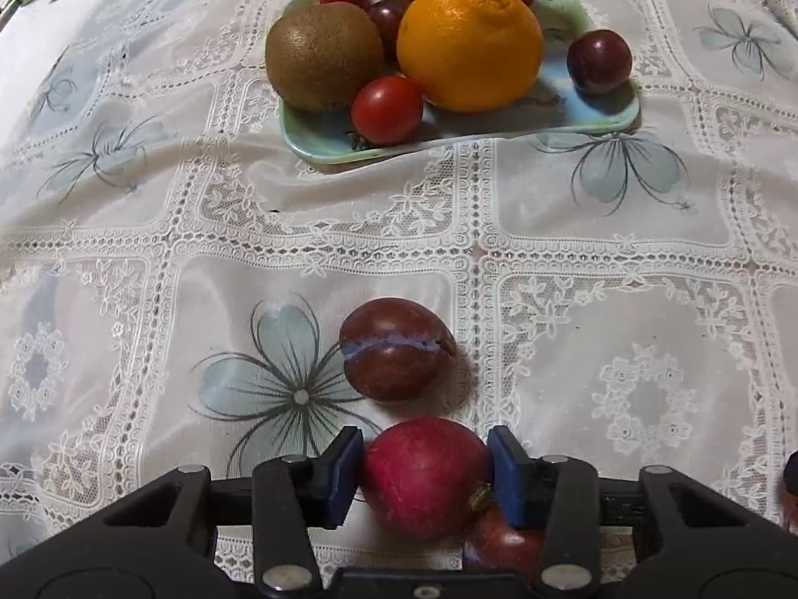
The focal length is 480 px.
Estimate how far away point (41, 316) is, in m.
0.167
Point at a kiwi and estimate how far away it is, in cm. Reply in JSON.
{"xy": [324, 56], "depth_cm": 18.5}
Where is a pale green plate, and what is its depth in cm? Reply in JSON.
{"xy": [456, 132], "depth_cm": 21.2}
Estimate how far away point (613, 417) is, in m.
0.167
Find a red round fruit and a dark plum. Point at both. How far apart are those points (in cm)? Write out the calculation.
Red round fruit: at (425, 474), depth: about 12.5 cm
Dark plum: at (396, 349), depth: about 15.4 cm
Difference in the image plane: about 3.5 cm
Depth difference = 15.4 - 12.5 = 2.9 cm
Total distance = sqrt(difference in the image plane^2 + depth difference^2) = sqrt(3.5^2 + 2.9^2) = 4.5 cm
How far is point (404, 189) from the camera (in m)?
0.203
